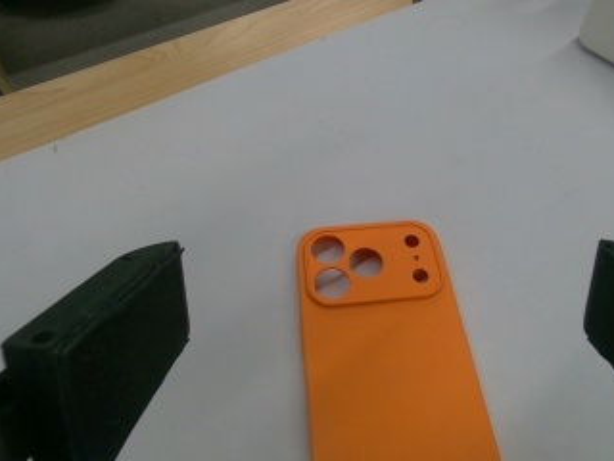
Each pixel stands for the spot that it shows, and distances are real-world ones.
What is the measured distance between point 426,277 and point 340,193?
75 millimetres

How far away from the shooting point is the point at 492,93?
0.29 meters

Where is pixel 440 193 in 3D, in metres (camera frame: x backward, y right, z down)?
(-0.245, 0.081, -0.023)

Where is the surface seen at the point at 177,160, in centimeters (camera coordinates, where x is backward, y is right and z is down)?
(-26.7, -8.0, -4.4)

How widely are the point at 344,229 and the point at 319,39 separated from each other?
192mm

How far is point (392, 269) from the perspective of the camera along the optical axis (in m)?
0.20

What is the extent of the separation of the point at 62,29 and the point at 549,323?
1.67 meters

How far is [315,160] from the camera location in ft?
0.86

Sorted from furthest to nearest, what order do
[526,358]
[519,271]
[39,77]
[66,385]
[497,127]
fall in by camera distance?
1. [39,77]
2. [497,127]
3. [519,271]
4. [526,358]
5. [66,385]

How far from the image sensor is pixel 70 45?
4.495 feet

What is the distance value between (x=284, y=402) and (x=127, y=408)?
0.13 m

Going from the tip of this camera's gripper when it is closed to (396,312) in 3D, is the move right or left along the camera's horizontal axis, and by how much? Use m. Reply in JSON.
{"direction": "right", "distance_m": 0.023}

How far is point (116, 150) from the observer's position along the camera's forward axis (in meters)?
0.27

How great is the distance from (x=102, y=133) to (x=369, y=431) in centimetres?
24.2

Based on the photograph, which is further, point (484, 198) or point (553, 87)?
point (553, 87)

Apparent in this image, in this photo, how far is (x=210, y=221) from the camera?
240mm

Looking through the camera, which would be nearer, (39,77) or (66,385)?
(66,385)

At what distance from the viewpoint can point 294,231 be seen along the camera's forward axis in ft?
0.77

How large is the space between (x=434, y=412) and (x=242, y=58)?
30.8cm

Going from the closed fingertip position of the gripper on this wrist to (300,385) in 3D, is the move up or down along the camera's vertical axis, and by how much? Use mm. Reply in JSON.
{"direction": "down", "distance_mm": 62}

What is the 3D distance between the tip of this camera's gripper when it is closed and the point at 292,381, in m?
0.10

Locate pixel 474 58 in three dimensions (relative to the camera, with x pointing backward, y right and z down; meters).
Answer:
(-0.316, 0.132, -0.135)

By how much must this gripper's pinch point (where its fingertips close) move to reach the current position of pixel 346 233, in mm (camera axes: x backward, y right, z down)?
(-105, 2, -6)

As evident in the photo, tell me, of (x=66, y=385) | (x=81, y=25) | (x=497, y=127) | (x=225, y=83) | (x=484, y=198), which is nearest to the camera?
(x=66, y=385)

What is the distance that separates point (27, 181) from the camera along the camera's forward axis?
260 mm

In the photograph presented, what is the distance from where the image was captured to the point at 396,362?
0.18 meters
